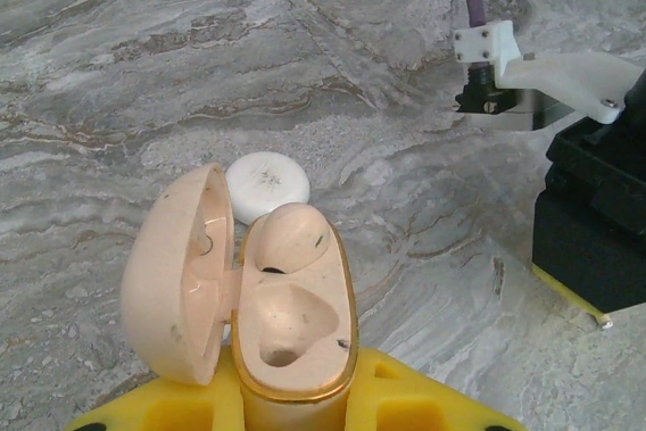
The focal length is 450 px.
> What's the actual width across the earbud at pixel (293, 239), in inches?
0.5 inches
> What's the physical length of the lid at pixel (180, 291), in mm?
40 millimeters
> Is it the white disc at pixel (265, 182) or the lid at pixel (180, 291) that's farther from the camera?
the white disc
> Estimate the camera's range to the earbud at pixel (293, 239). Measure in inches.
3.3 inches
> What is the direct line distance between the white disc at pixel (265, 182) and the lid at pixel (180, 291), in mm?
182 millimeters
